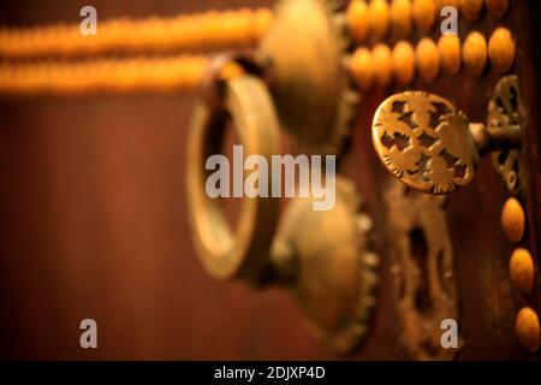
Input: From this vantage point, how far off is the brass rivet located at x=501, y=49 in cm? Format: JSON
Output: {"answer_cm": 42.3}
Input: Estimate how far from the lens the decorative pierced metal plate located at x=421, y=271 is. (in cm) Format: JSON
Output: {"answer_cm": 47.9}
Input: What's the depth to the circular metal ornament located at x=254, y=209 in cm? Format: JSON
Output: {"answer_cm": 47.2}
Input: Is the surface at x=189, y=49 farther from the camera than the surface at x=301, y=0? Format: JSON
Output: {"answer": true}
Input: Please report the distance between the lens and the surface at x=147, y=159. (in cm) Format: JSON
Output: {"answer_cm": 66.2}
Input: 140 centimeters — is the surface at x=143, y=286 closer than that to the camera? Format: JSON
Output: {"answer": true}
